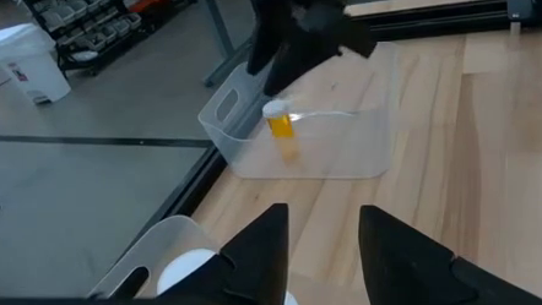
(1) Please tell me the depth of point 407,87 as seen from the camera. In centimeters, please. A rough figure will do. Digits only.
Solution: 50
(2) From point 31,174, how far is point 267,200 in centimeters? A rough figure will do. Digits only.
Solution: 276
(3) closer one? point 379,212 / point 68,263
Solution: point 379,212
